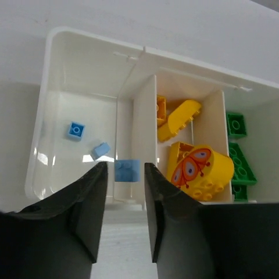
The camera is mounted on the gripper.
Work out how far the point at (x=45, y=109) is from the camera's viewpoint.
roughly 16.5 centimeters
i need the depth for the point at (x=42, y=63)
roughly 26.3 centimeters
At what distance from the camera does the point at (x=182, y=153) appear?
roughly 27.4 centimeters
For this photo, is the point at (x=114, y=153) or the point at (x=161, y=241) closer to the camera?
the point at (x=161, y=241)
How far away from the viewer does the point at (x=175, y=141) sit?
roughly 29.8 centimeters
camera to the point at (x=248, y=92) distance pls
roughly 27.3 centimeters
